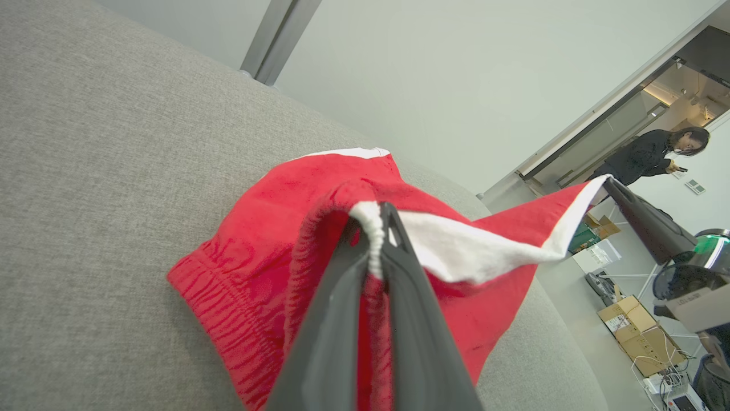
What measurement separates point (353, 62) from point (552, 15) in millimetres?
523

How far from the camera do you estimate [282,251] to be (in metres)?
0.16

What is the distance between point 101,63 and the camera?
0.19 meters

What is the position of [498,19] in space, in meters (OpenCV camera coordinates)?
(0.320, -0.426, 0.652)

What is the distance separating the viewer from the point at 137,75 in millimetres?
209

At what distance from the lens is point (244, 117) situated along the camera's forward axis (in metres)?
0.26

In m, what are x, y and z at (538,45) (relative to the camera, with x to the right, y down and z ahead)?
(0.465, -0.408, 0.731)

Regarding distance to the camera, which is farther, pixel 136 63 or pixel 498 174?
pixel 498 174

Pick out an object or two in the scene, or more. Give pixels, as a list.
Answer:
- person [650,157]

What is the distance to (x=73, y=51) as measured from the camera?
0.18 meters

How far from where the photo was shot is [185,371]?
0.391 ft

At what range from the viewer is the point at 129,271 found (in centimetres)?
12.7

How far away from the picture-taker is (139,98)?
19.5 cm

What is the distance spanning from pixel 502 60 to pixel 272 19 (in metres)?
0.59

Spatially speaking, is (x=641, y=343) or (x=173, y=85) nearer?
(x=173, y=85)

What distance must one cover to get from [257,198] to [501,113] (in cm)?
90.3

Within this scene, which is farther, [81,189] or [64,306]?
[81,189]

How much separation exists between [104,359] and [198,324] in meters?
0.04
